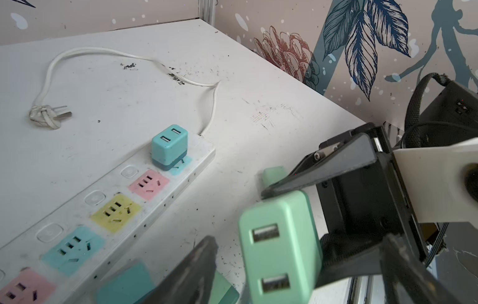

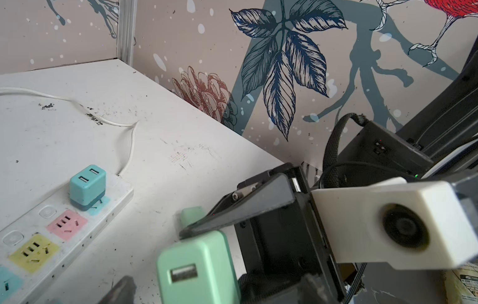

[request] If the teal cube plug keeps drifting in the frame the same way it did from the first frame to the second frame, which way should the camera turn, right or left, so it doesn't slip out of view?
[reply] left
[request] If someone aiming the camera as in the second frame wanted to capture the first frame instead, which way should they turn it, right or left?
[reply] left
